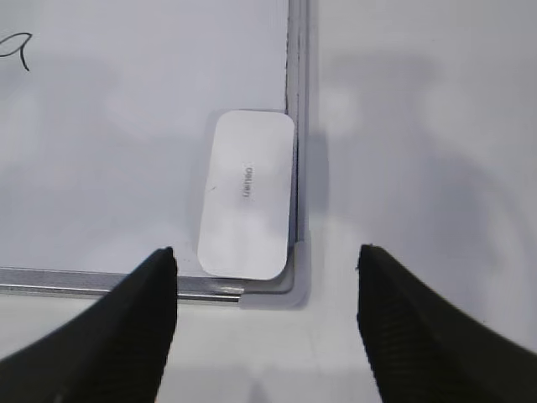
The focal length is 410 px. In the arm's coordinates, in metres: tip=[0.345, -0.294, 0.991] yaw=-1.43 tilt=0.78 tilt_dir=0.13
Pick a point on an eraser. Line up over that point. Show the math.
Eraser: at (245, 193)
Where the gripper would land: (259, 311)
Error right in the image ≈ -0.010 m
Error up in the image ≈ 0.077 m
Image right, in the arm's axes = (cos(yaw), sin(yaw)) = (cos(-1.43), sin(-1.43)) = (0.140, -0.990)
Image up, in the arm's axes = (-sin(yaw), cos(yaw)) = (0.990, 0.140)
Move = error right * image right + error up * image up = -0.010 * (0.140, -0.990) + 0.077 * (0.990, 0.140) = (0.075, 0.021) m
Goal = tip + move = (0.345, -0.294) + (0.075, 0.021) = (0.420, -0.273) m
Distance to move = sqrt(0.075^2 + 0.021^2) = 0.078 m
Lined up before the move (within 0.02 m)? 0.078 >= 0.02, so no
